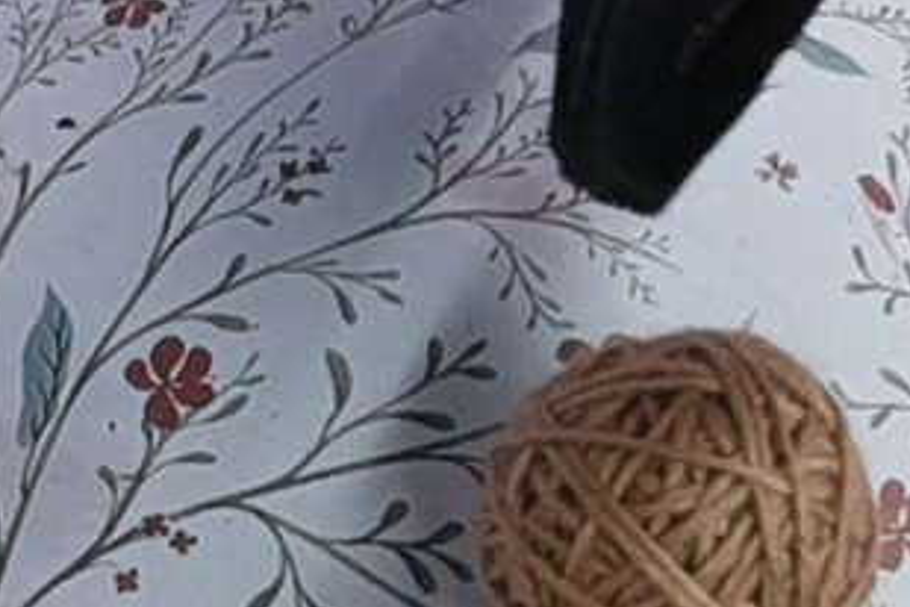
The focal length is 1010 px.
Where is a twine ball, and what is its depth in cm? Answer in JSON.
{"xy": [681, 502], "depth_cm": 10.9}
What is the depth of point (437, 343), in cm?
17.1
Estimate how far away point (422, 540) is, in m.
0.15
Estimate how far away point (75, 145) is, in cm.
17.5
